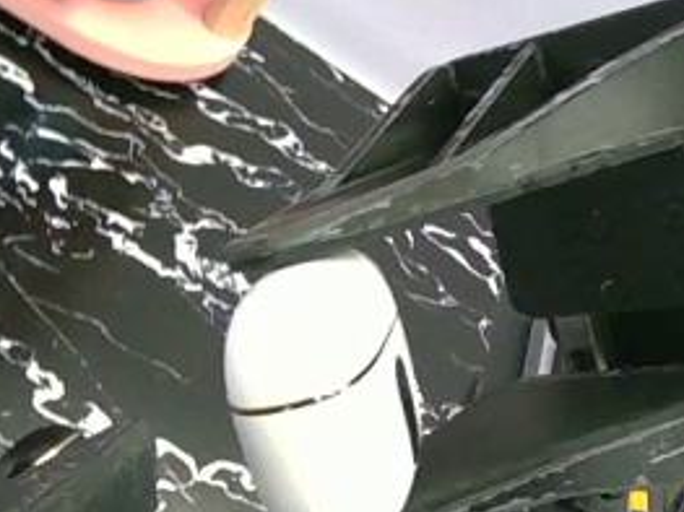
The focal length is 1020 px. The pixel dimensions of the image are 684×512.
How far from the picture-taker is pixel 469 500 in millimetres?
170

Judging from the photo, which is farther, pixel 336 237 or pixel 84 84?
pixel 84 84

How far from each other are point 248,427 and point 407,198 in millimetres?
45

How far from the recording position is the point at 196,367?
1.846 ft

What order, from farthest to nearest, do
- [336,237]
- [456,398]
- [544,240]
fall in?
[456,398] > [544,240] > [336,237]

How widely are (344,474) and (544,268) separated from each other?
9.0cm

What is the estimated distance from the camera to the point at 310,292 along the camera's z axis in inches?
6.11

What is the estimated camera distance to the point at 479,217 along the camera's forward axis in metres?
0.784

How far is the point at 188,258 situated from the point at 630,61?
1.526 ft

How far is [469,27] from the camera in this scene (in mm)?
844

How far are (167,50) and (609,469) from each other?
0.548m

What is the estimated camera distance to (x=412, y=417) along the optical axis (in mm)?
170

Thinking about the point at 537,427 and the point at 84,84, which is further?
the point at 84,84

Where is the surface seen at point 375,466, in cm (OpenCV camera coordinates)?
(0.5, 3.2, 15.2)

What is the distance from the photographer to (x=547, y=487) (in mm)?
174

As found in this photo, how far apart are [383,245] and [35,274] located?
248 millimetres

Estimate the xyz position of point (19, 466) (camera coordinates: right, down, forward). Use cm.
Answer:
(-14.5, 9.6, 46.7)

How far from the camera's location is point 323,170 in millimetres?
726

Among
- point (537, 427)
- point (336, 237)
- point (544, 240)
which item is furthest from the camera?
point (544, 240)

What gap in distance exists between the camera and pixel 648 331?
0.714 feet

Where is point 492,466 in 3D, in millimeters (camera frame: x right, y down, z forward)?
(26, 37, 173)
